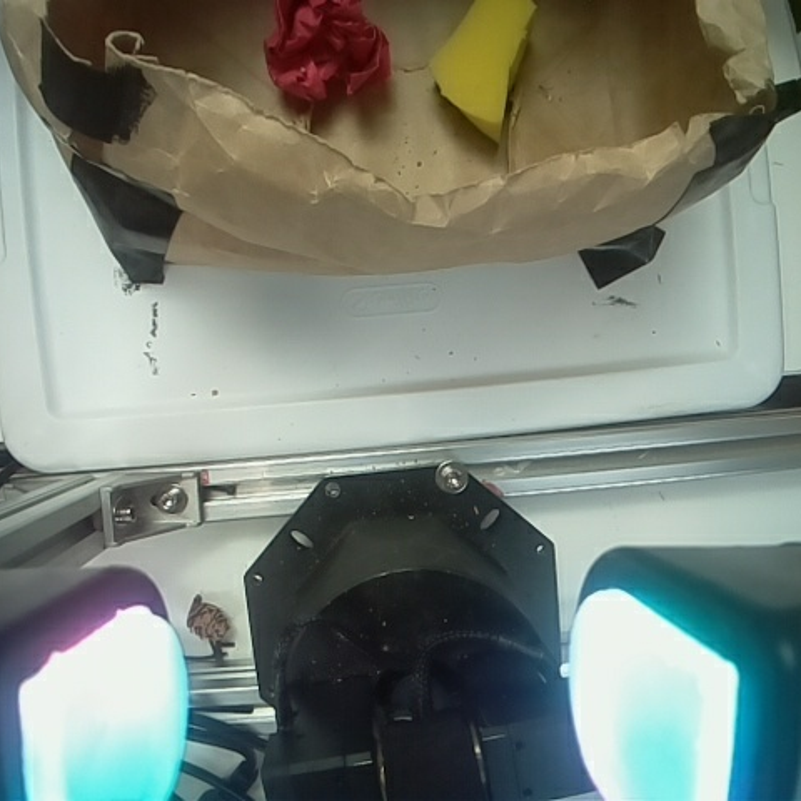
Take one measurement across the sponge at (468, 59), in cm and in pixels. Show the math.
Real size ≈ 3.7 cm
Edges: (439, 51), (516, 72)
Size in the image = √((516 - 439)² + (72 - 51)²) = 80 px
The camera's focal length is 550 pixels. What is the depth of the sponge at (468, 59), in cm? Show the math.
Depth = focal length · real size / size in the image = 550 · 3.7 / 80 = 25.4 cm
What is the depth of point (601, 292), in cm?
28.4
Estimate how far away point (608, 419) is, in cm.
28.4
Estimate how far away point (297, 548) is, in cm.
28.1
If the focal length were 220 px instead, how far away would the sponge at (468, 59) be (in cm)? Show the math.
Depth = focal length · real size / size in the image = 220 · 3.7 / 80 = 10.2 cm
